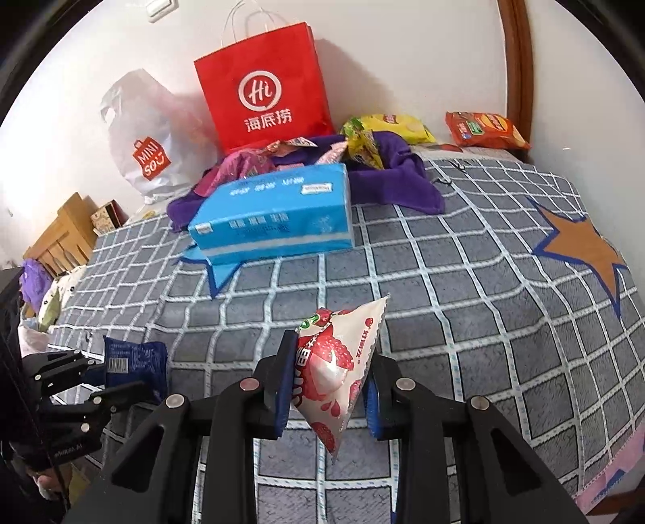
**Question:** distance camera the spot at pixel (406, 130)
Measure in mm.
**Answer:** Approx. 398 millimetres.

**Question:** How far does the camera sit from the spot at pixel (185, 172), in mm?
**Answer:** Approx. 435 millimetres.

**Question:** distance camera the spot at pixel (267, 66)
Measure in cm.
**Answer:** Approx. 31.5 centimetres.

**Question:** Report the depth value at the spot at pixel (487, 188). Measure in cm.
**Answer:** Approx. 26.9 centimetres.

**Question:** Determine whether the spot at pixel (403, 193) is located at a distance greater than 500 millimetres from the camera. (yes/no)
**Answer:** No.

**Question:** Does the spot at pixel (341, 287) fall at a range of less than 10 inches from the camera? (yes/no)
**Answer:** Yes.

